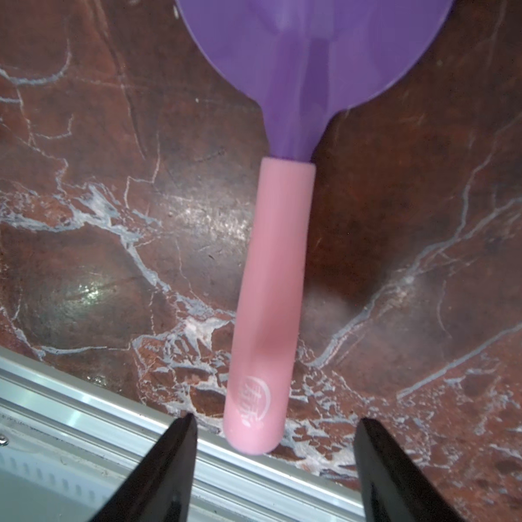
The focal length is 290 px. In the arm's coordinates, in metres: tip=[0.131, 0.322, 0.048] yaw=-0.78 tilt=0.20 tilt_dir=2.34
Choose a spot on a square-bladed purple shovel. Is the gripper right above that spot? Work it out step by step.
Square-bladed purple shovel: pixel (273, 271)
Going straight down, the gripper lands at: (282, 398)
Error right in the image: about -0.005 m
Error up in the image: about 0.043 m
Image right, in the arm's axes = (cos(yaw), sin(yaw)) = (cos(-0.78), sin(-0.78)) = (0.711, -0.703)
Image up, in the arm's axes = (-sin(yaw), cos(yaw)) = (0.703, 0.711)
Move = error right * image right + error up * image up = -0.005 * (0.711, -0.703) + 0.043 * (0.703, 0.711) = (0.027, 0.034) m
New position = tip + move = (0.131, 0.322) + (0.027, 0.034) = (0.158, 0.356) m
Length of the move = sqrt(0.027^2 + 0.034^2) = 0.043 m
Lined up (within 0.02 m)? 0.043 >= 0.02, so no
